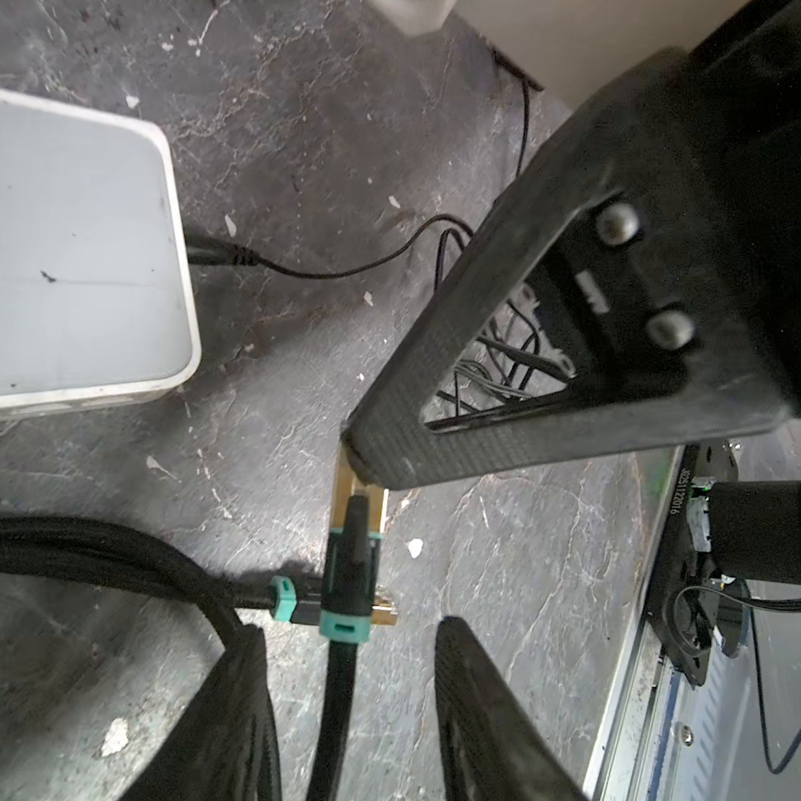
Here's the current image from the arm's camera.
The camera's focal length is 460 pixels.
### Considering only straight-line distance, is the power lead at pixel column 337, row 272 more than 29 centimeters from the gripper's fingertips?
No

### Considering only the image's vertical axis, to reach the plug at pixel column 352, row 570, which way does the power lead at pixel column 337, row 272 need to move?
Down

